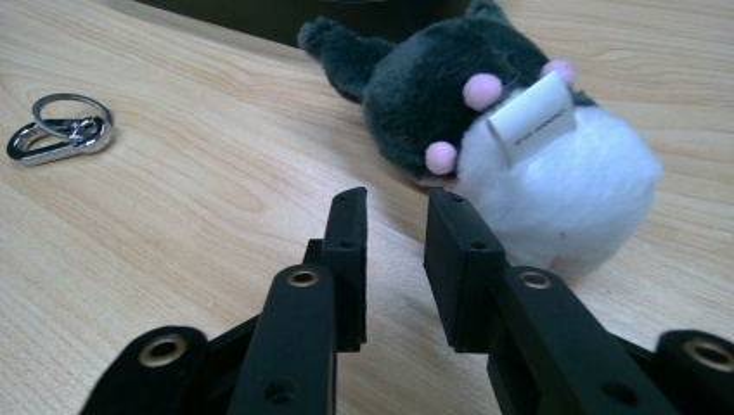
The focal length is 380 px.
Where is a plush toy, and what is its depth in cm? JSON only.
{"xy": [554, 170], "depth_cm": 9.2}
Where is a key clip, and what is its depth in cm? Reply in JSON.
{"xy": [85, 134], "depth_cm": 17.4}
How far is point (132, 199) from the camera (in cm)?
15.8
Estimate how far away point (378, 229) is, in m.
0.141
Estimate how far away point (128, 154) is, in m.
0.174
